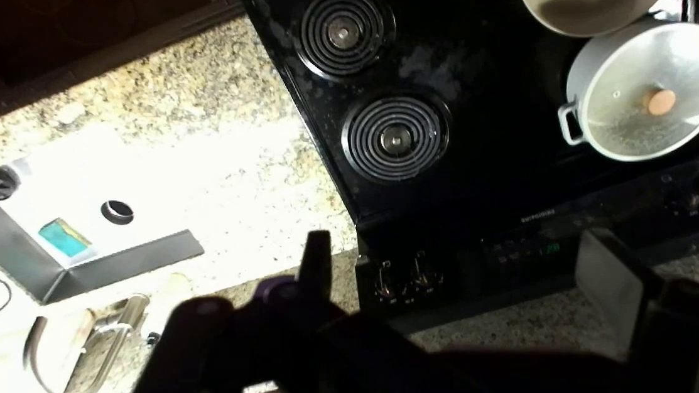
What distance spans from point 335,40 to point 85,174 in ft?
2.473

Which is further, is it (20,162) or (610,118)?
(20,162)

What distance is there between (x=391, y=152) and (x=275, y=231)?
35.7cm

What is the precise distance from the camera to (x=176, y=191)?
1.052 m

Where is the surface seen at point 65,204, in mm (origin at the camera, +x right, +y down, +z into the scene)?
(-732, 22, 1228)

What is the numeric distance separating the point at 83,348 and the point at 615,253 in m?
1.508

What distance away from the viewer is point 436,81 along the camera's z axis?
0.873m

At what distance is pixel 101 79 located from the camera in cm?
91.2

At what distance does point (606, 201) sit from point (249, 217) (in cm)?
75.4

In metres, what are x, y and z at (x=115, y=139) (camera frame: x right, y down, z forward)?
(-0.482, -0.119, 0.981)

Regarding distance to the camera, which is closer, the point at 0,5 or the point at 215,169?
the point at 215,169

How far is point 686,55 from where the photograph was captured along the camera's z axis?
739mm

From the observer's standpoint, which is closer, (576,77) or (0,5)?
(576,77)

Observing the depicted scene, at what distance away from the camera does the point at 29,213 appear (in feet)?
4.060

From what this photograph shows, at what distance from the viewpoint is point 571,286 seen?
0.767 metres

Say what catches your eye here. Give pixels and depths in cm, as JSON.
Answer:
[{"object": "black stove", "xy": [482, 134], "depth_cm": 93.1}, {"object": "open pot", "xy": [595, 2], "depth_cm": 79.1}, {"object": "lidded white pot", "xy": [655, 96], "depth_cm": 75.1}]

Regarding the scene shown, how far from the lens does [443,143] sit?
93.4cm

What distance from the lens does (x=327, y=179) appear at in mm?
1036
